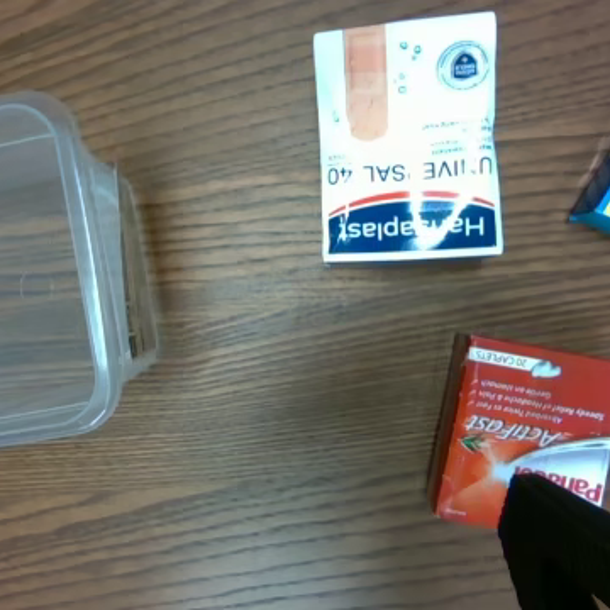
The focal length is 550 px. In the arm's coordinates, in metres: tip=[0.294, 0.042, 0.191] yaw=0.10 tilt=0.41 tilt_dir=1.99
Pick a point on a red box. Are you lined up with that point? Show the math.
Red box: pixel (532, 407)
Going straight down, the gripper lands at: (284, 352)
Offset right in the picture ≈ 0.114 m
Offset up in the picture ≈ -0.018 m
Picture right, in the arm's axes = (cos(yaw), sin(yaw)) = (cos(0.10), sin(0.10)) = (0.995, 0.100)
Picture up, in the arm's axes = (-sin(yaw), cos(yaw)) = (-0.100, 0.995)
Move = offset right * picture right + offset up * picture up = 0.114 * (0.995, 0.100) + (-0.018) * (-0.100, 0.995) = (0.115, -0.007) m
Target = tip + move = (0.294, 0.042) + (0.115, -0.007) = (0.409, 0.035) m
Distance to move = sqrt(0.115^2 + (-0.007)^2) = 0.115 m
Lined up (within 0.02 m)? 0.115 >= 0.02, so no
